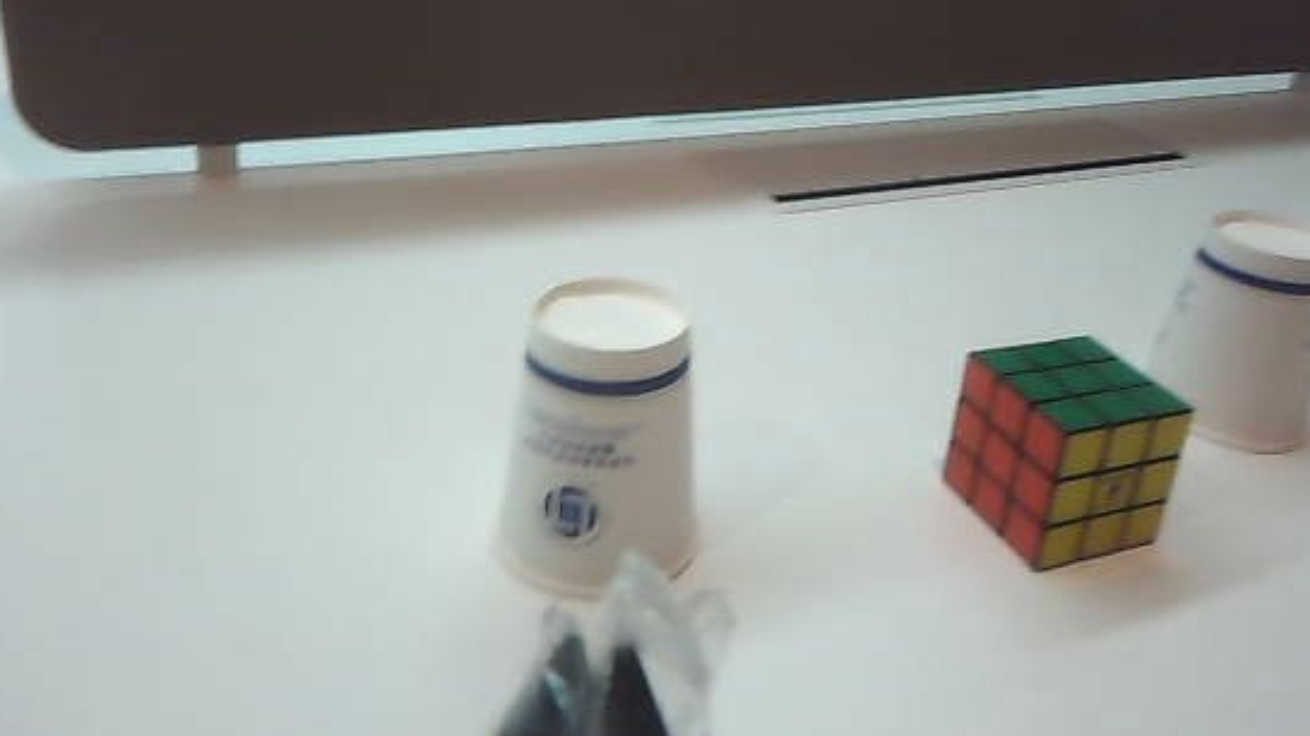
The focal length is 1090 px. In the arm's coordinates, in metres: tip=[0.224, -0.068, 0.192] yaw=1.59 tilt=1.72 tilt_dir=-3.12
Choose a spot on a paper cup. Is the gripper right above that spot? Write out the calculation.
Paper cup: pixel (1241, 337)
Where the gripper would land: below the image
Gap right in the image: about 0.239 m
Gap up in the image: about 0.337 m
Image right, in the arm's axes = (cos(yaw), sin(yaw)) = (cos(1.59), sin(1.59)) = (-0.019, 1.000)
Image up, in the arm's axes = (-sin(yaw), cos(yaw)) = (-1.000, -0.019)
Move = gap right * image right + gap up * image up = 0.239 * (-0.019, 1.000) + 0.337 * (-1.000, -0.019) = (-0.342, 0.233) m
Goal = tip + move = (0.224, -0.068) + (-0.342, 0.233) = (-0.118, 0.165) m
Length of the move = sqrt((-0.342)^2 + 0.233^2) = 0.414 m
Lined up (within 0.02 m)? 0.414 >= 0.02, so no
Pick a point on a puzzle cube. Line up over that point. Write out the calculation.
Puzzle cube: pixel (1066, 434)
Where the gripper would land: below the image
Gap right in the image: about 0.134 m
Gap up in the image: about 0.240 m
Image right, in the arm's axes = (cos(yaw), sin(yaw)) = (cos(1.59), sin(1.59)) = (-0.019, 1.000)
Image up, in the arm's axes = (-sin(yaw), cos(yaw)) = (-1.000, -0.019)
Move = gap right * image right + gap up * image up = 0.134 * (-0.019, 1.000) + 0.240 * (-1.000, -0.019) = (-0.243, 0.129) m
Goal = tip + move = (0.224, -0.068) + (-0.243, 0.129) = (-0.019, 0.061) m
Length of the move = sqrt((-0.243)^2 + 0.129^2) = 0.275 m
Already lined up (within 0.02 m)? 0.275 >= 0.02, so no
